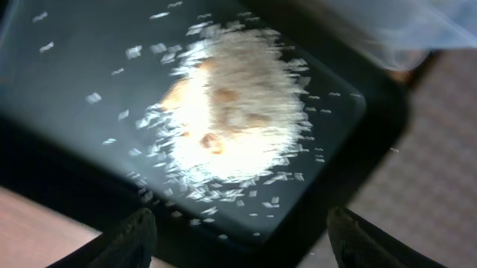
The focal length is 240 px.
The horizontal offset in the image from the tool tip to the black tray seen at <93, 28> is 0.099 metres left.
Along the gripper's pointing direction, the black tray seen at <93, 28> lies ahead of the fingertips by 0.107 metres.
In the end effector frame, the vertical misalignment between the approach axis and the black tray seen at <93, 28> is 0.065 metres up.
